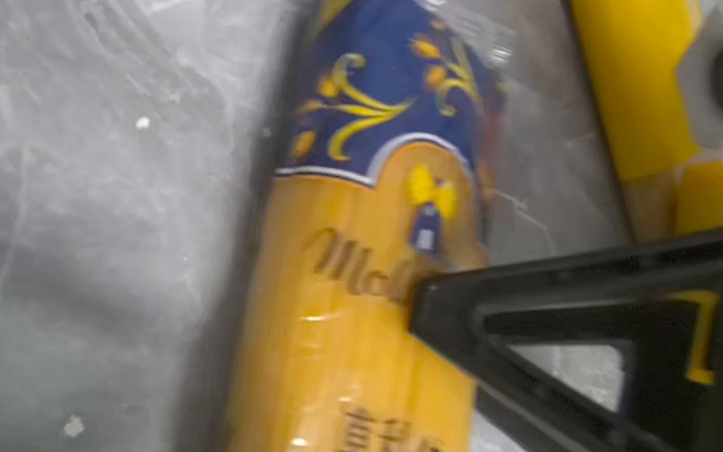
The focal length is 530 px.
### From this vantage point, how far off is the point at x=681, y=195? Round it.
29 centimeters

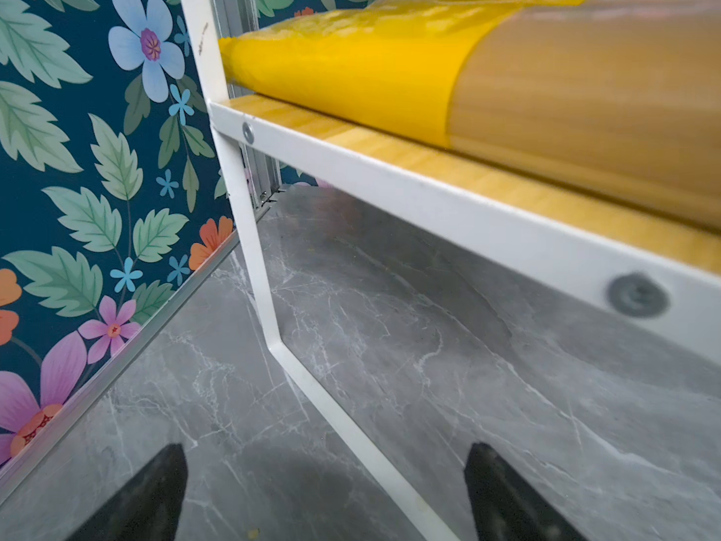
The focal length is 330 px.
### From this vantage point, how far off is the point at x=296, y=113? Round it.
13 centimeters

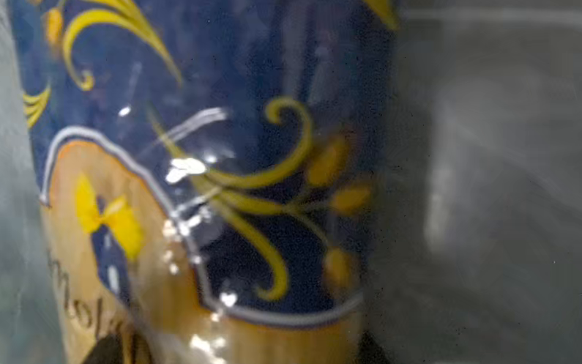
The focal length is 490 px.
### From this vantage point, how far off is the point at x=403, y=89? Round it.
8 centimeters

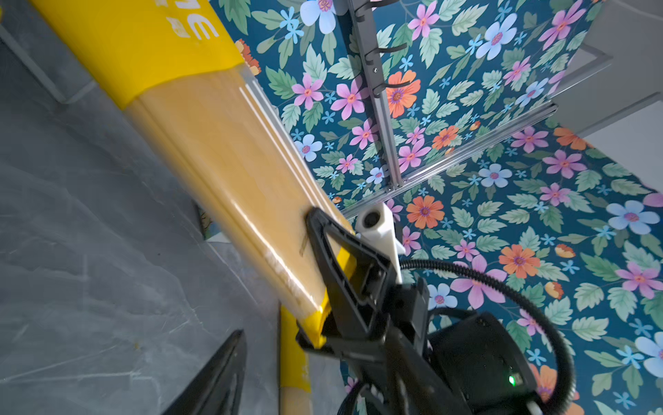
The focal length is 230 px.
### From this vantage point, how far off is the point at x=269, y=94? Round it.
50 centimeters

